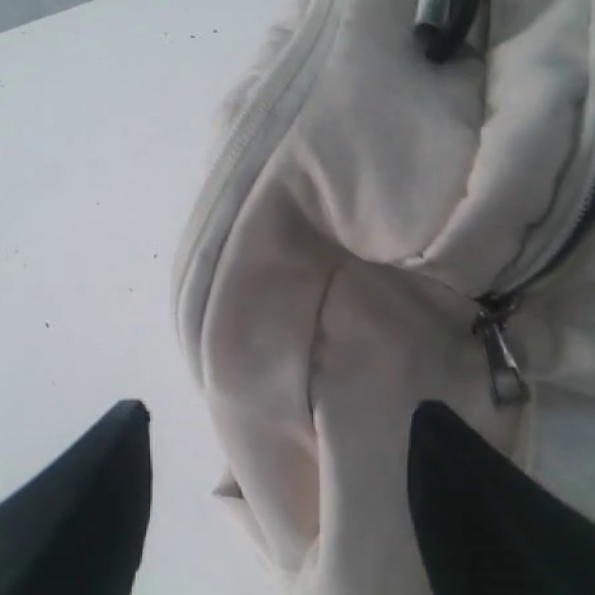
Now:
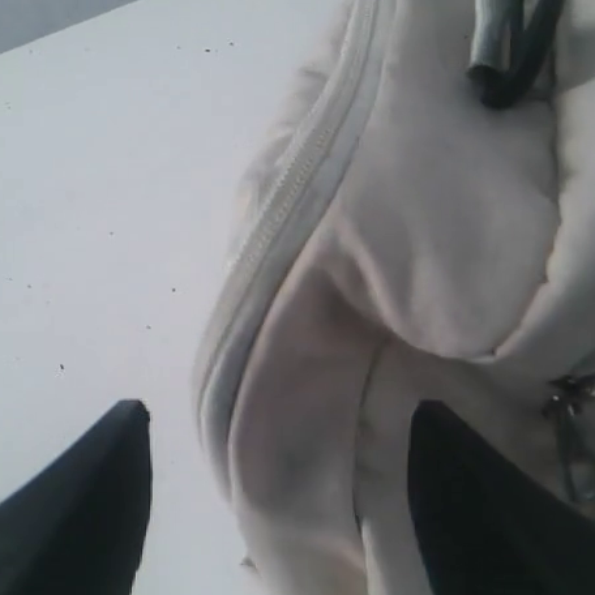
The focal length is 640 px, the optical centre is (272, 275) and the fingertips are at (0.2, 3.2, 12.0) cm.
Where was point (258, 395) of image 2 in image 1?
[228, 293]
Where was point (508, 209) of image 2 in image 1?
[439, 139]
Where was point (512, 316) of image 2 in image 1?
[437, 223]
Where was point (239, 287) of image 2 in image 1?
[212, 194]
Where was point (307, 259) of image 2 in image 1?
[269, 171]
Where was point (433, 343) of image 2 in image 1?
[372, 248]
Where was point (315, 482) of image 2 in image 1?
[275, 375]
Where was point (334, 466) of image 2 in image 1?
[292, 362]
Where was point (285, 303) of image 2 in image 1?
[251, 208]
